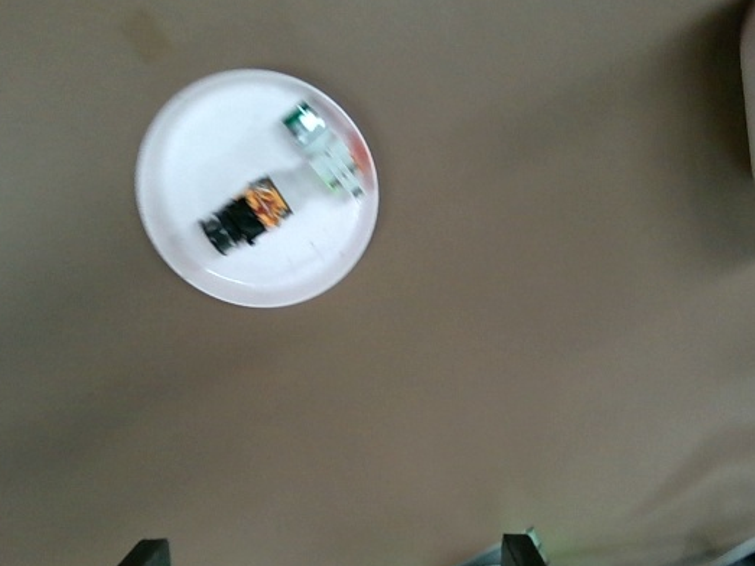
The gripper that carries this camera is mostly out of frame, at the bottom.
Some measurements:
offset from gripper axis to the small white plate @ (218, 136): Left by 11.1 centimeters and up by 19.2 centimeters
